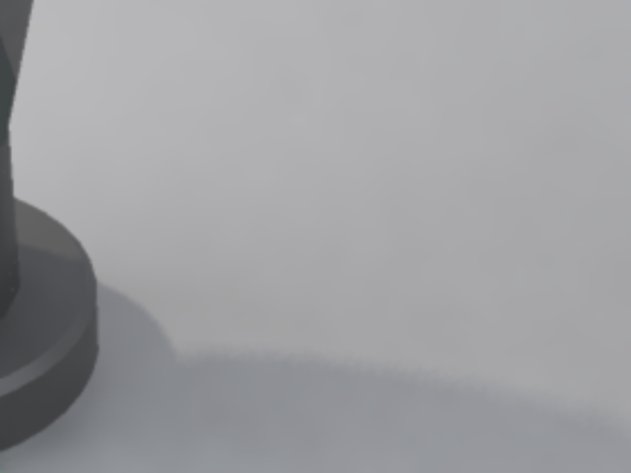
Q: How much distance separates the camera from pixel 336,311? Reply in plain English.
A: In camera coordinates, pixel 336,311 has a depth of 35.1 inches.
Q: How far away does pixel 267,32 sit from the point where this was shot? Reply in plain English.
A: Pixel 267,32 sits 41.4 inches from the camera.
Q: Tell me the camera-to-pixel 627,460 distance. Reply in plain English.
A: From where the picture was taken, pixel 627,460 is about 32.6 inches away.
